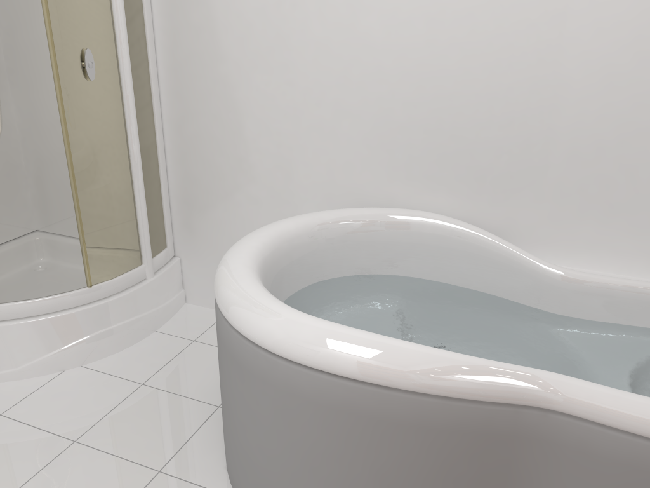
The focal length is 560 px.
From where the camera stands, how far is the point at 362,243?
1.98 m

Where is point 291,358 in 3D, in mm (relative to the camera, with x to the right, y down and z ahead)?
(-73, 251, 1234)

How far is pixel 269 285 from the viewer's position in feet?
5.51

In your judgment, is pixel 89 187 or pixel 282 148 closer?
pixel 89 187

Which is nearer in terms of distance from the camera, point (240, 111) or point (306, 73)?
point (306, 73)

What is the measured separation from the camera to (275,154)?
2.25m

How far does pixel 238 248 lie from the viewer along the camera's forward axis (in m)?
1.65

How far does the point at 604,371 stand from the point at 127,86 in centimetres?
185

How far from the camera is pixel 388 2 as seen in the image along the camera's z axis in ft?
6.19

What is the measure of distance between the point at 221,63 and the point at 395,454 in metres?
1.61

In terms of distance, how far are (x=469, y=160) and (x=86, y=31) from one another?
139 centimetres

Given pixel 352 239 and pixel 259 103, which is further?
pixel 259 103

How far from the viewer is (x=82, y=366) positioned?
2.21 metres

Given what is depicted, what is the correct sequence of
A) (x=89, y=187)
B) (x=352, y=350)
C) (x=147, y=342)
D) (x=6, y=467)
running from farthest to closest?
(x=147, y=342), (x=89, y=187), (x=6, y=467), (x=352, y=350)

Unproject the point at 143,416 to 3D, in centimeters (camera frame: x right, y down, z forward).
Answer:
(-62, 59, 194)

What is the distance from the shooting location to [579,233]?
1.91 meters

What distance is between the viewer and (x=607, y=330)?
1668 mm

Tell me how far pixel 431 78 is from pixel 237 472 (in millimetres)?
1388

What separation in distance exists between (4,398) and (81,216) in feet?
2.31

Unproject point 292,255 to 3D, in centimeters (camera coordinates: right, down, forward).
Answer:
(-11, 4, 183)

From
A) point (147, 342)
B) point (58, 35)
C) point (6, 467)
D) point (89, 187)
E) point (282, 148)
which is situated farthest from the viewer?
point (147, 342)

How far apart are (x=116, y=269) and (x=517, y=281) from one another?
152 centimetres

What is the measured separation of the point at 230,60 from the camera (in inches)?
85.9
